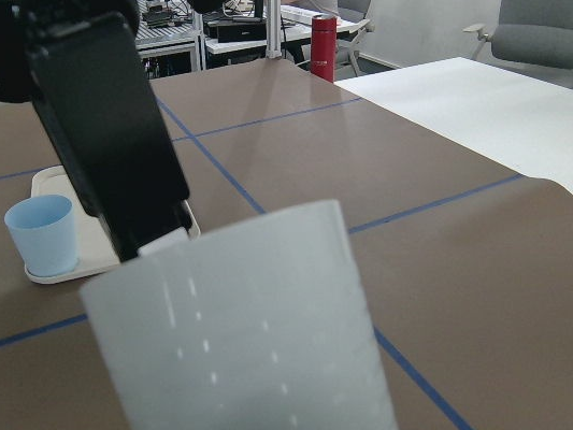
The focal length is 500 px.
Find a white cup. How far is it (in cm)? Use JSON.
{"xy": [234, 333], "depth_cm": 12.6}
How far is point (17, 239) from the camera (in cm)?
57.0
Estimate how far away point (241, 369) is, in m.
0.13
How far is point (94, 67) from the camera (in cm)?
19.7
